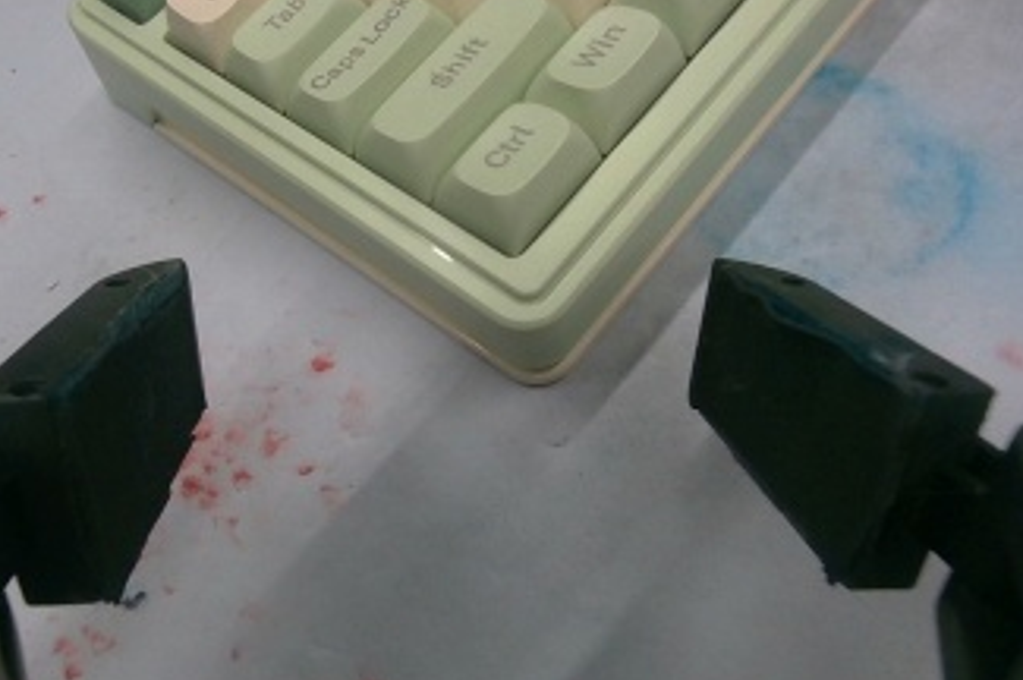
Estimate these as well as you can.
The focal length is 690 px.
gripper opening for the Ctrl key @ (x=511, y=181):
0.9 in
